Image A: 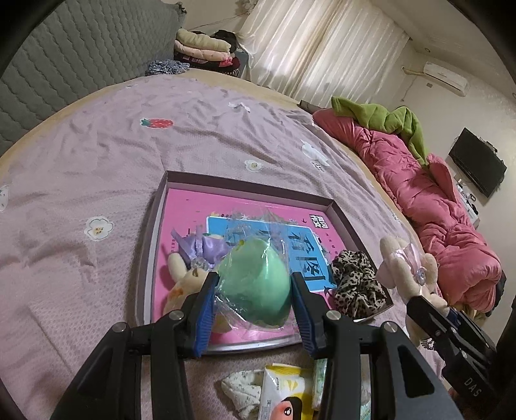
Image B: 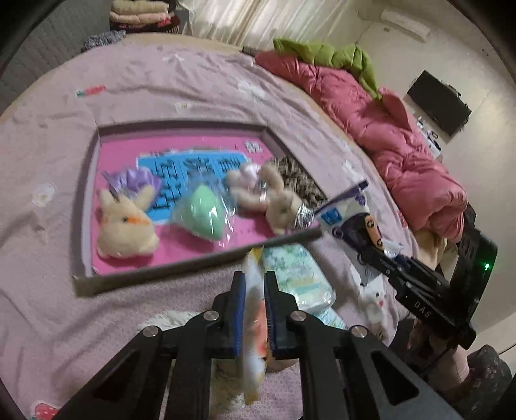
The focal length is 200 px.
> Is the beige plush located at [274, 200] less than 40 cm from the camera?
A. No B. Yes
B
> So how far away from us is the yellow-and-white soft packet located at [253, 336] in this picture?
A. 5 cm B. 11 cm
B
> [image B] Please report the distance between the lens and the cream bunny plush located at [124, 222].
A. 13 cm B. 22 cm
A
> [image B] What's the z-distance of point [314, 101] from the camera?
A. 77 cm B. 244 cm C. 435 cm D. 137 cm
A
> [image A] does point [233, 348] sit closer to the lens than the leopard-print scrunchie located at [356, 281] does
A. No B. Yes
B
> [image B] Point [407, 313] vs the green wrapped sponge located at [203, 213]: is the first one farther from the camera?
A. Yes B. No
A
